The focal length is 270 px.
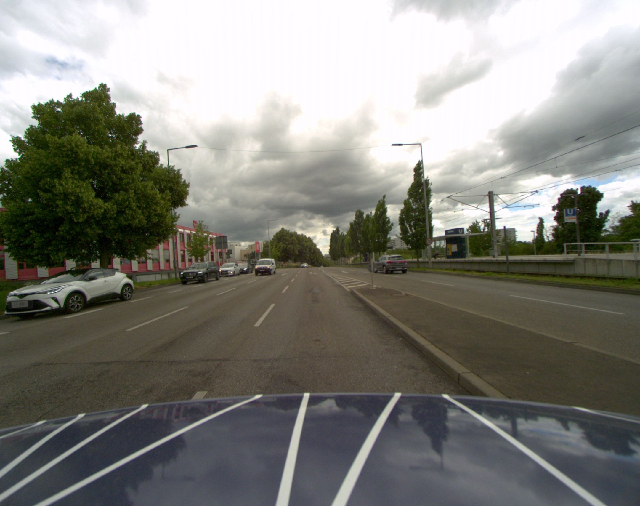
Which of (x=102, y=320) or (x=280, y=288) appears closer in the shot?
(x=102, y=320)

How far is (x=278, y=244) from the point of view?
75588mm

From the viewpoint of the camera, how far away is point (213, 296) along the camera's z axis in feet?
40.5

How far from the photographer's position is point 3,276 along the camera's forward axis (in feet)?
80.4

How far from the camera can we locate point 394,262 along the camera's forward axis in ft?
69.1

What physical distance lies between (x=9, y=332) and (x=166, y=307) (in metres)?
3.92

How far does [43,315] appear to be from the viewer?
25.5 ft

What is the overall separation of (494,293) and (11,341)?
15.0 m

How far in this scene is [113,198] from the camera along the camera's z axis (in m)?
14.1

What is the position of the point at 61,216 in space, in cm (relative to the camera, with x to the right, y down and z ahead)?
(-1154, -164, 1148)

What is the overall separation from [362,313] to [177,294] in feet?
34.1

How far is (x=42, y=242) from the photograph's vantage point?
12.2m

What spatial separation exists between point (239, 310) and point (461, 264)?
26.6 metres

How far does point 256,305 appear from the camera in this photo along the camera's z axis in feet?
31.2

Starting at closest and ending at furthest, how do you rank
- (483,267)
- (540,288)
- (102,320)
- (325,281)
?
(102,320) → (540,288) → (325,281) → (483,267)

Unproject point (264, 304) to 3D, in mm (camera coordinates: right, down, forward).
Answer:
(-2069, 1888, 9731)

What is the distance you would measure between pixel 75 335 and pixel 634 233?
4291 cm

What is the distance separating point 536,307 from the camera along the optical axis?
26.8 feet

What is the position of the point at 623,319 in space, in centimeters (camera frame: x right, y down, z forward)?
(697, 154, 652)

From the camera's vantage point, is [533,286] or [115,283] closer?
[115,283]

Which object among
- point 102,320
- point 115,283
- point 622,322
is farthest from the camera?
point 115,283

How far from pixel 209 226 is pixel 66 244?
4195 cm

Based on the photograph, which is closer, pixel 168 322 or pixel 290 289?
pixel 168 322
